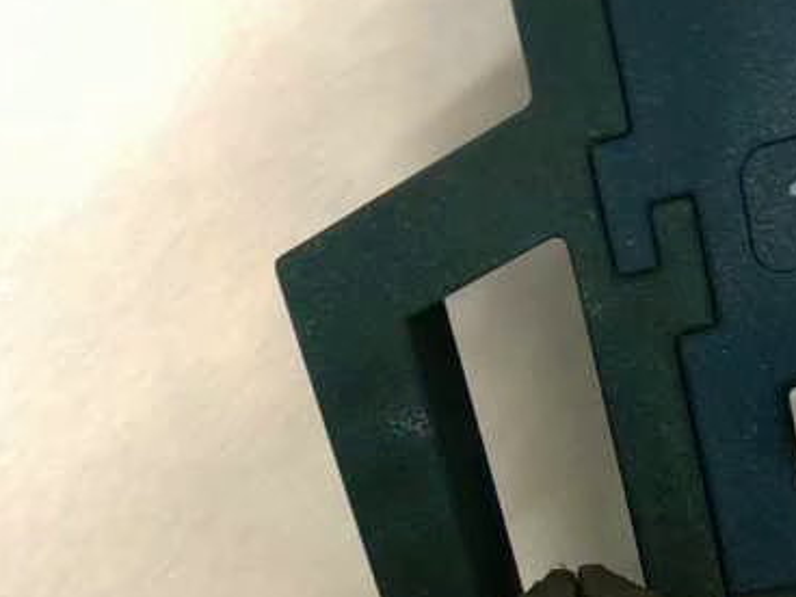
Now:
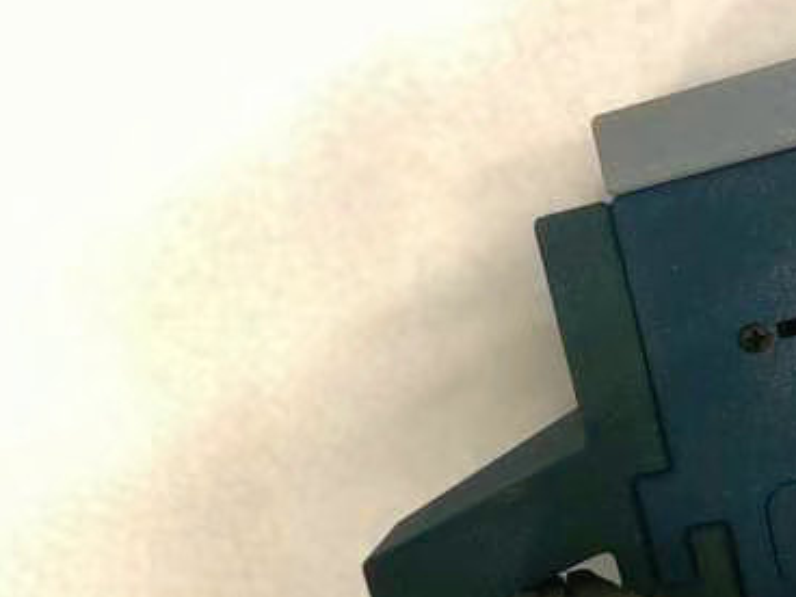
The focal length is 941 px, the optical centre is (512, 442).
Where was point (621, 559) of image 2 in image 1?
moved
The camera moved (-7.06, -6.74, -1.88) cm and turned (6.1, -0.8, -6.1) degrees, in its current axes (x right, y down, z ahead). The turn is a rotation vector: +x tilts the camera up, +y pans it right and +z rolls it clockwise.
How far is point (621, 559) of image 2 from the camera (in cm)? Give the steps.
Match in image 1: it moved, so can't triangulate
Depth ≈ 14.3 cm
